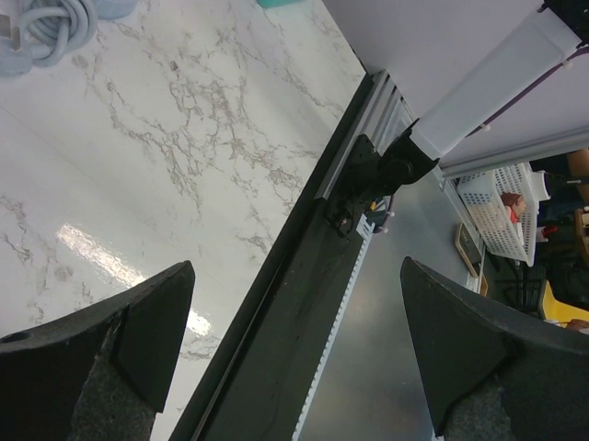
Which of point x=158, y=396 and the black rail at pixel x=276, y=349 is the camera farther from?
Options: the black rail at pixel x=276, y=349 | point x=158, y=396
the black rail at pixel x=276, y=349
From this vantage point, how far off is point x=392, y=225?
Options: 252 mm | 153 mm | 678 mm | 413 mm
678 mm
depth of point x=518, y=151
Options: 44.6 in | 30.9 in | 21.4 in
30.9 in
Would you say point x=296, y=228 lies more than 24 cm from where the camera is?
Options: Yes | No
Yes
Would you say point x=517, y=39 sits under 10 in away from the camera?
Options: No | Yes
No
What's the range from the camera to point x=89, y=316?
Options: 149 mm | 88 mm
88 mm
